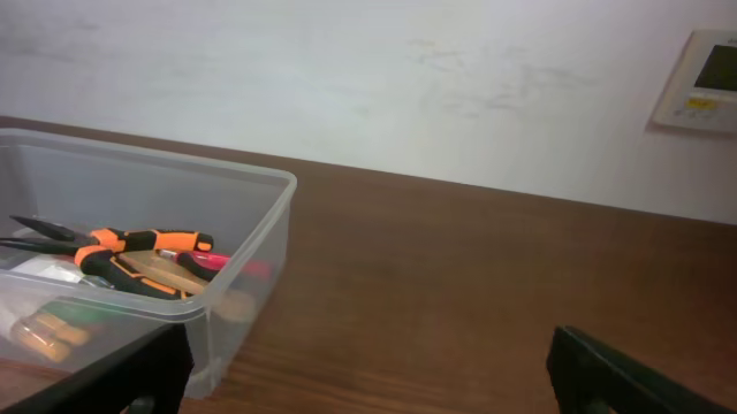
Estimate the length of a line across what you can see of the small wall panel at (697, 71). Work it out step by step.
Real size ≈ 13.6 cm
Edges: (694, 130), (700, 30)
Apparent size = sqrt((700 - 694)^2 + (130 - 30)^2) = 100 px
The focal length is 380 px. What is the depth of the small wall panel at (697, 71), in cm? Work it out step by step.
Depth = focal length * real size / apparent size = 380 * 13.6 / 100 = 51.7 cm
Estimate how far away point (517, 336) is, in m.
0.34
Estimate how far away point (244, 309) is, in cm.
28.1
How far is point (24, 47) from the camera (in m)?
0.63
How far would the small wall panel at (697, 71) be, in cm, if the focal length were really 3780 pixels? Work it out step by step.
Depth = focal length * real size / apparent size = 3780 * 13.6 / 100 = 514.1 cm
